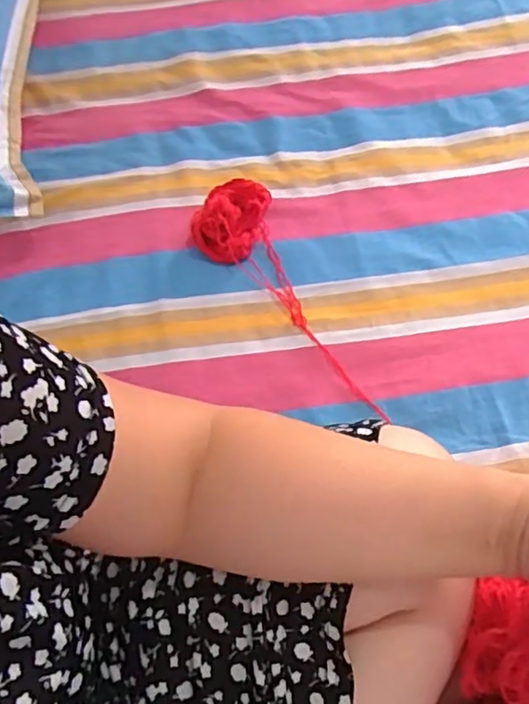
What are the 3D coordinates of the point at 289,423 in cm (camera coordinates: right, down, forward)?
(1.6, 4.4, 35.8)

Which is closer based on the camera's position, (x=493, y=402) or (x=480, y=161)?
(x=493, y=402)

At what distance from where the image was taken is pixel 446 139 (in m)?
0.73

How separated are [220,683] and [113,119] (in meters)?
0.71

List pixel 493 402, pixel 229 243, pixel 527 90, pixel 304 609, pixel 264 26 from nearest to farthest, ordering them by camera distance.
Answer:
pixel 304 609
pixel 493 402
pixel 229 243
pixel 527 90
pixel 264 26

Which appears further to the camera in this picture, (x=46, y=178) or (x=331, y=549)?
(x=46, y=178)

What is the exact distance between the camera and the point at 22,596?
27.1cm

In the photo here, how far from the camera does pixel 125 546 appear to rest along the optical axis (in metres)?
0.35

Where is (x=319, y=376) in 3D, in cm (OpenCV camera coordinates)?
(5.7, 2.4, 59.2)

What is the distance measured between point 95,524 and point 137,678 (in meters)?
0.12

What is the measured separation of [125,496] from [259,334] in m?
0.32

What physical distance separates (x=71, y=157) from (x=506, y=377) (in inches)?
23.62

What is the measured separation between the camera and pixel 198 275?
0.66 m

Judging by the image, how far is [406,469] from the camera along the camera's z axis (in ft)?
1.09

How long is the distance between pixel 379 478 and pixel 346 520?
0.03 meters

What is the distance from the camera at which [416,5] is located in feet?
2.74

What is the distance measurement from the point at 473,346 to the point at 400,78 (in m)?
0.42

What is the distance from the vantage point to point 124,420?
1.045 feet

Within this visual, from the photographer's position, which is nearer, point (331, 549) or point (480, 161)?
point (331, 549)

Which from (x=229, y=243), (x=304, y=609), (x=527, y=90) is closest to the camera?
(x=304, y=609)

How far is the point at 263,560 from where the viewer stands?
34.2 centimetres

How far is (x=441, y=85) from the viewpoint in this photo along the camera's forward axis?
769mm

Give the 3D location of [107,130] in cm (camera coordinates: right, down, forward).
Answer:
(-21.1, -30.3, 80.2)
